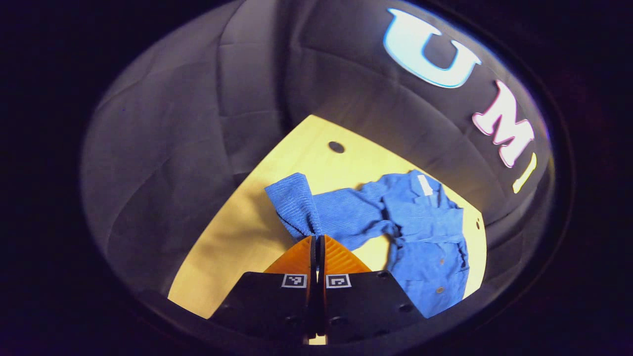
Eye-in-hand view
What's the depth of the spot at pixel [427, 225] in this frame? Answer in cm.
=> The depth is 34 centimetres.
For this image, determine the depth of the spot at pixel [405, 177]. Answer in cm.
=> Looks like 44 centimetres.
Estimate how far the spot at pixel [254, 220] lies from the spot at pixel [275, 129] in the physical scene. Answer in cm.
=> About 48 centimetres apart.
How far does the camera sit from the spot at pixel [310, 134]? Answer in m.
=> It's roughly 0.46 metres from the lens.
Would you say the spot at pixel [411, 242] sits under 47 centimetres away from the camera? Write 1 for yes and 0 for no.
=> 1
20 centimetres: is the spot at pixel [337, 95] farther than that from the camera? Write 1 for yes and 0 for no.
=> 1
